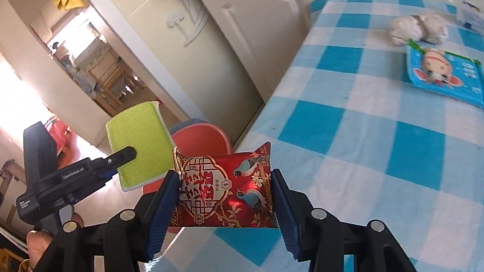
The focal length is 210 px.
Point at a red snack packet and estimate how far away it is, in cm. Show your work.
Pixel: (225, 190)
Endpoints: (181, 184), (269, 184)
Apparent size = 269 - 181 = 88 px
True size: about 5.0 cm
Depth = focal length * true size / apparent size = 210 * 5.0 / 88 = 11.9 cm
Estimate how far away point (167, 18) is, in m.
0.64
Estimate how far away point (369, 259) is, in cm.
4.8
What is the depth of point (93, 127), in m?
2.19
